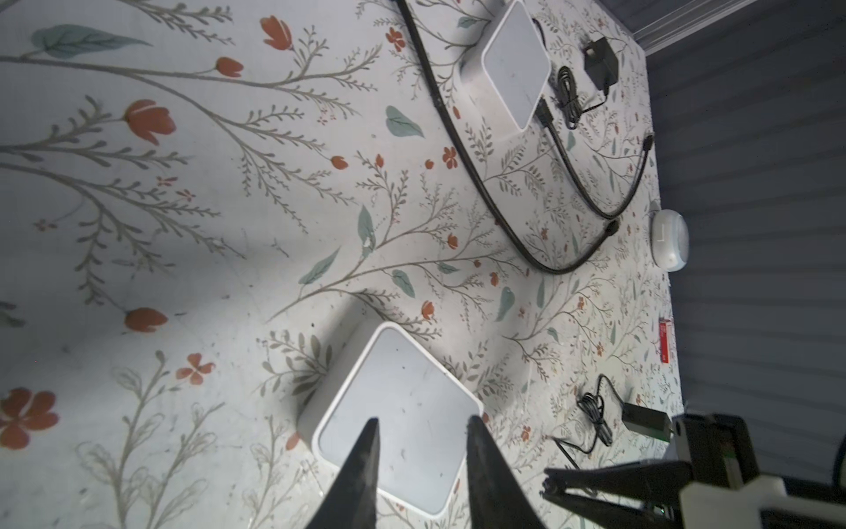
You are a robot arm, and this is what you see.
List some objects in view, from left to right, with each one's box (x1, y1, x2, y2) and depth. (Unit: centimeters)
white square box: [297, 322, 483, 518]; 17.4 cm
white square box: [460, 0, 551, 138]; 24.3 cm
black cable: [535, 97, 654, 220]; 29.6 cm
black cable: [550, 374, 624, 469]; 35.4 cm
black cable: [553, 66, 609, 130]; 33.4 cm
black power adapter: [583, 37, 619, 96]; 39.0 cm

